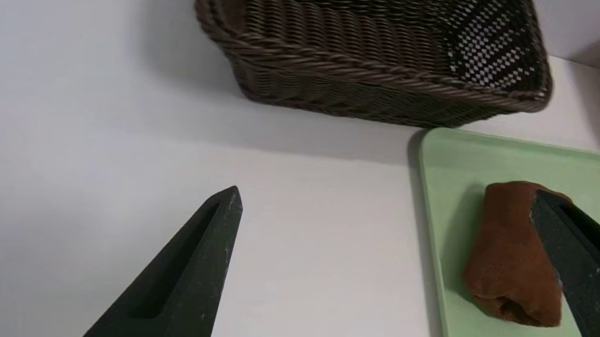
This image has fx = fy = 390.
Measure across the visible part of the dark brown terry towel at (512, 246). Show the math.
Actual size ≈ 12.2 cm
Edges: (512, 182), (512, 320)
Apparent size = 320 − 182 = 138 px
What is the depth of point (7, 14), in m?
0.31
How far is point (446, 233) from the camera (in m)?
0.36
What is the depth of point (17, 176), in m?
0.27
